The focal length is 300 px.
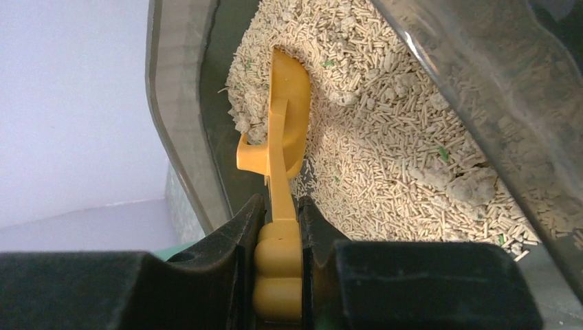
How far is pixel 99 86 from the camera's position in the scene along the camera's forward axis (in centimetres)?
50.7

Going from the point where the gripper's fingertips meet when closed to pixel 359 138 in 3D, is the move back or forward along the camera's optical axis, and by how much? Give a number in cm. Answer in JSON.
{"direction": "forward", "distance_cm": 5.3}

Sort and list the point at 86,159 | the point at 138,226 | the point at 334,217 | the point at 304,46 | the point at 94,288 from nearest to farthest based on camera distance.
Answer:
the point at 94,288
the point at 304,46
the point at 334,217
the point at 86,159
the point at 138,226

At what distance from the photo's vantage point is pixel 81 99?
1.678 feet

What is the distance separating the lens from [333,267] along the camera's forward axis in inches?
1.26

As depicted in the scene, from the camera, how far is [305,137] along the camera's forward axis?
20.2cm

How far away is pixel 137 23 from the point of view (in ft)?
1.48

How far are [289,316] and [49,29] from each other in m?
0.52

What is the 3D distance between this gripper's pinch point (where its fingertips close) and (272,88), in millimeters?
86

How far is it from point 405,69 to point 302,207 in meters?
0.10

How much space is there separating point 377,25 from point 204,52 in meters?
0.15

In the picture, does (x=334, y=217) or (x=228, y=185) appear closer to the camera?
(x=334, y=217)

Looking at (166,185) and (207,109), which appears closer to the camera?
(207,109)

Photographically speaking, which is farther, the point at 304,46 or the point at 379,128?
the point at 304,46

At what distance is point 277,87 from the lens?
0.656 feet

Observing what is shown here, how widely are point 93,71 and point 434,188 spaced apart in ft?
1.78

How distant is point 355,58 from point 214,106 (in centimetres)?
15.8

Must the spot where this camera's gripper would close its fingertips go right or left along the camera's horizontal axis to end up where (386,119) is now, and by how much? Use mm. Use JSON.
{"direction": "right", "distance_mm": 61}

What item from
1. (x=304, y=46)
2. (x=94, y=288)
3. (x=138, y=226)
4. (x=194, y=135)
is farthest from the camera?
(x=138, y=226)

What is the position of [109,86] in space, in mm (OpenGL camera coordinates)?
(-327, 134, -516)

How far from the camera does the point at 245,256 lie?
7.6cm

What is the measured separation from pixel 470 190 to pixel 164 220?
83.1 cm

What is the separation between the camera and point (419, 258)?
33mm

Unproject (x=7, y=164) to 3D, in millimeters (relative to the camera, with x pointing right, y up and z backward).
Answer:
(-539, -2, -550)

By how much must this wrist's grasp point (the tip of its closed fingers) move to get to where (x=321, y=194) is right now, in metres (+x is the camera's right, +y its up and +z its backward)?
(0.026, -0.008, -0.103)

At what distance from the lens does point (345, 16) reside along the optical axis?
185 mm

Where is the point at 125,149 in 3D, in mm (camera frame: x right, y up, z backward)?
(-378, 31, -653)
